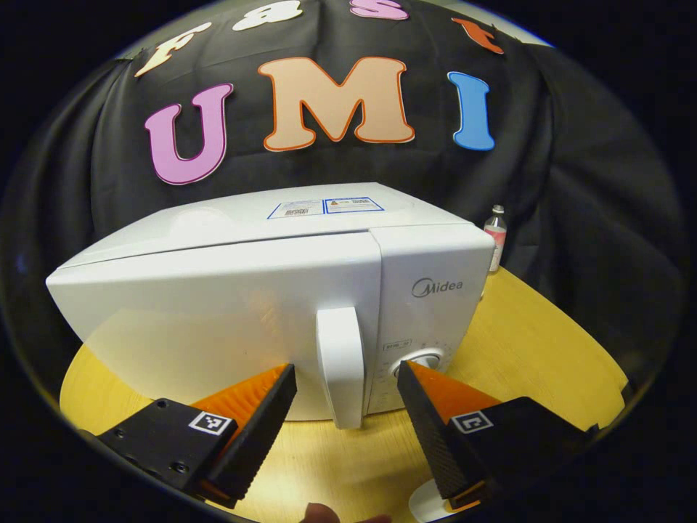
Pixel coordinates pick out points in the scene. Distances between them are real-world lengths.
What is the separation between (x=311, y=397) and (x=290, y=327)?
9.7cm

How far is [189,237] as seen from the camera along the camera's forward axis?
5.04 inches

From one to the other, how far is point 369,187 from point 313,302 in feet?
0.783

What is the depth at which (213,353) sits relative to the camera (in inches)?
4.77

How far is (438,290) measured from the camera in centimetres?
11.8

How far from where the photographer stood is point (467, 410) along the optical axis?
72mm

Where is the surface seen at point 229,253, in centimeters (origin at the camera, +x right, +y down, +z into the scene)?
(-5.8, -0.4, 10.3)

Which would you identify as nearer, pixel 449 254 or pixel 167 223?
pixel 449 254

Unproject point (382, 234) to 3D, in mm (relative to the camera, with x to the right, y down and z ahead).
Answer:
(17, -16, 116)

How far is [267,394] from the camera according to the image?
94mm

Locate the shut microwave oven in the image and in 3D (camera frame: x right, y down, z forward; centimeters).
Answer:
[268,290], at (-3.7, 1.6, 10.3)

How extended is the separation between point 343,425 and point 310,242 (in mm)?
162

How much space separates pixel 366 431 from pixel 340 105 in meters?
0.652

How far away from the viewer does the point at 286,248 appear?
0.347 feet

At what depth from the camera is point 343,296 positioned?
0.110 m

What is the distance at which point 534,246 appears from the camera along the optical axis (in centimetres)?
65.2

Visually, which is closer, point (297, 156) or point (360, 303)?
point (360, 303)

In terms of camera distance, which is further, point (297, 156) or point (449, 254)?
point (297, 156)
